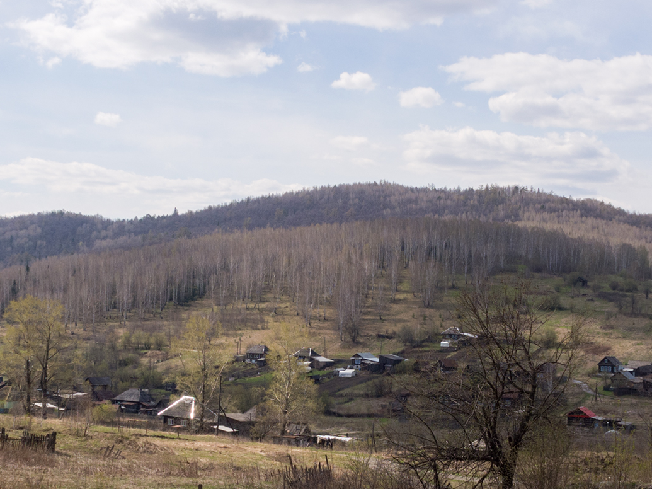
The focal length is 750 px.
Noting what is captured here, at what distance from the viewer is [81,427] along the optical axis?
53748 mm

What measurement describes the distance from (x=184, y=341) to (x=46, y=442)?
34.4 meters

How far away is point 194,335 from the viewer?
73319 mm

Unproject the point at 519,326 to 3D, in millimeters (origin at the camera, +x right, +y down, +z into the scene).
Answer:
(5876, 2492, 22282)

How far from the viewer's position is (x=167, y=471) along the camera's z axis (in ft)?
121

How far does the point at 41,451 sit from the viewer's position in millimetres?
37330

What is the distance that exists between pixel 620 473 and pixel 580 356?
596cm

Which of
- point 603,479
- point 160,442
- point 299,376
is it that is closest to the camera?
point 603,479

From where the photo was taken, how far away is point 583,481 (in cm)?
2431

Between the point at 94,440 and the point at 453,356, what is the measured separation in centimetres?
2837

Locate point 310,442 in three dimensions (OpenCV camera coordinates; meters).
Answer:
(-1.04, 17.39, 66.94)

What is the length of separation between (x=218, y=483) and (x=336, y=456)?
16.6m

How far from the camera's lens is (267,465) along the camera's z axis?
41.0 m

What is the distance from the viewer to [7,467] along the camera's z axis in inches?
1237

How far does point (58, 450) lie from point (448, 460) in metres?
25.8

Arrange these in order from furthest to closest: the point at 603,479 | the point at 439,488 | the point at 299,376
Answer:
the point at 299,376, the point at 603,479, the point at 439,488

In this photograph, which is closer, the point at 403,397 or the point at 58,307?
the point at 403,397

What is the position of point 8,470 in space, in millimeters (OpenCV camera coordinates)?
(-12067, 8700, 30514)

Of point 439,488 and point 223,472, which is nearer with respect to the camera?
point 439,488

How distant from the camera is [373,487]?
1682 centimetres

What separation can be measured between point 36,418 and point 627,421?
53182mm

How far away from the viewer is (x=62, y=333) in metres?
70.5
